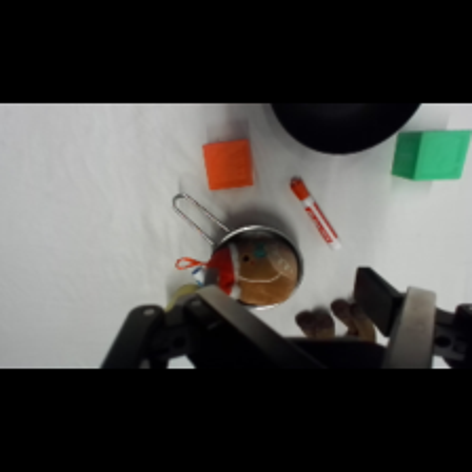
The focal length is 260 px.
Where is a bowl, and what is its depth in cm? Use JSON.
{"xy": [342, 125], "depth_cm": 32.4}
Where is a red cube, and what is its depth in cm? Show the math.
Position in the image: (228, 165)
Edges: (204, 167), (251, 162)
Span in pixels = sqrt((251 - 204)^2 + (167 - 162)^2) = 47 px
Real span ≈ 5.6 cm
Distance = focal length * real span / span in pixels = 260 * 5.6 / 47 = 31.0 cm
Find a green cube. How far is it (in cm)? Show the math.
Position in the image: (430, 154)
Edges: (431, 131), (431, 180)
Span in pixels = 180 - 131 = 49 px
Real span ≈ 5.3 cm
Distance = focal length * real span / span in pixels = 260 * 5.3 / 49 = 28.1 cm
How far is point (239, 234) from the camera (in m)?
0.35
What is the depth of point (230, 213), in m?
0.38
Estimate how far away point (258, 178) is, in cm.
36.0
